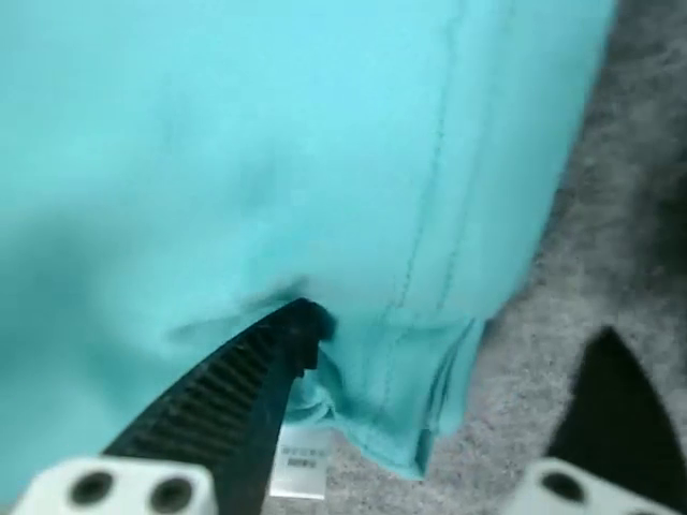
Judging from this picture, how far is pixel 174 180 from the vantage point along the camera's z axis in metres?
0.116

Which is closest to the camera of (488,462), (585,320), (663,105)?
(663,105)

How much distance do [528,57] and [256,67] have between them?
0.053 metres

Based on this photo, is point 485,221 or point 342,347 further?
point 342,347

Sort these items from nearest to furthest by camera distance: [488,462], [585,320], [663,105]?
[663,105] < [585,320] < [488,462]

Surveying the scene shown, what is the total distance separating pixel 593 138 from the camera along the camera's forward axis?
0.096 metres

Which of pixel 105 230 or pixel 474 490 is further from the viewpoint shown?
pixel 474 490

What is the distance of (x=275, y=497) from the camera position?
157 millimetres

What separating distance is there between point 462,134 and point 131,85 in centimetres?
7.1

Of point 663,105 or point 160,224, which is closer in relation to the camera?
point 663,105

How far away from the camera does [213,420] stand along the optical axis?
8.7cm

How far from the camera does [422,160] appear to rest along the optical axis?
0.330 feet

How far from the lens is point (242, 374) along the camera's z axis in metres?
0.098

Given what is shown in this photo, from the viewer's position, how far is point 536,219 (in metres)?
0.102

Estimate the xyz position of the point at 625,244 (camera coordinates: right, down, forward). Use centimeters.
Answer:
(6.3, -0.1, 10.7)

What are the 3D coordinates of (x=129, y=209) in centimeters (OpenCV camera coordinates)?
(-5.1, -1.0, 12.0)

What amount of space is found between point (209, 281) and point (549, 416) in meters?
0.098

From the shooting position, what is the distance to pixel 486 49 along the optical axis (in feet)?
0.289

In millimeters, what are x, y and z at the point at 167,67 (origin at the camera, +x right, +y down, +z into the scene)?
(-36, -39, 104)

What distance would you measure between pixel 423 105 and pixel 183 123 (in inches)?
2.10

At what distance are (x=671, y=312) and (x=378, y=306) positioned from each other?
0.223 feet

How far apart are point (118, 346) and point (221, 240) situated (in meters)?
0.047

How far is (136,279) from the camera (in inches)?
5.07
